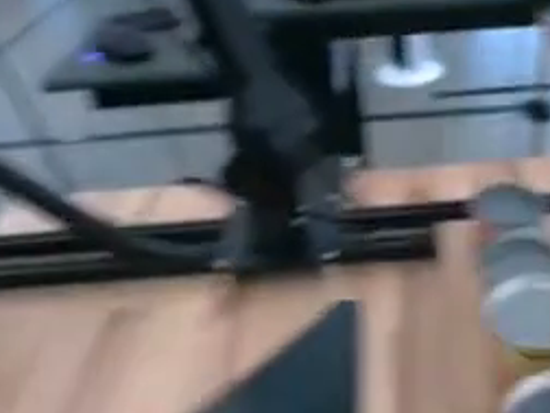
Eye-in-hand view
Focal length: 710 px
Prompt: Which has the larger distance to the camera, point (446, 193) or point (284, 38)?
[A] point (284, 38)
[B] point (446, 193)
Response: [A]

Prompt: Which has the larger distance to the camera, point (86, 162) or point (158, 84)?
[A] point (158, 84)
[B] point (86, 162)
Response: [B]

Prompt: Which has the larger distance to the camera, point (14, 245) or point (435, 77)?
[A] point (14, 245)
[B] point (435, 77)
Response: [B]

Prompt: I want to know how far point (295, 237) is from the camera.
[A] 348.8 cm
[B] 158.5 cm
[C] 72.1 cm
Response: [C]

